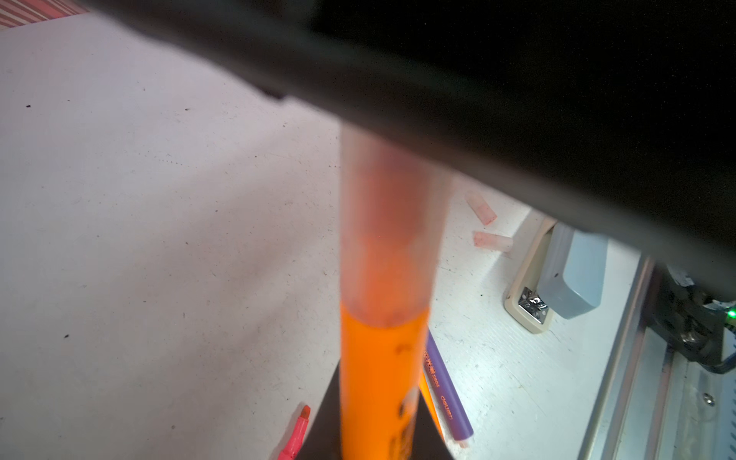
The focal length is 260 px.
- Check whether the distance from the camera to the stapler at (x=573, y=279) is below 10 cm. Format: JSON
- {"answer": false}
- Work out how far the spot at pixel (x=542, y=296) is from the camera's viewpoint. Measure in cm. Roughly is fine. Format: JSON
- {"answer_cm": 21}
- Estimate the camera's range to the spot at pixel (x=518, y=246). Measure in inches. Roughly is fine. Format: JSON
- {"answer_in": 11}
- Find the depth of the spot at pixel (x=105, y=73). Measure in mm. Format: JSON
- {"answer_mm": 297}
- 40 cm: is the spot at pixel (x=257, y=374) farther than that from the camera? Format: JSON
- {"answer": false}
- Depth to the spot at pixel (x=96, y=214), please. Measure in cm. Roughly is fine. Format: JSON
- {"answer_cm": 22}
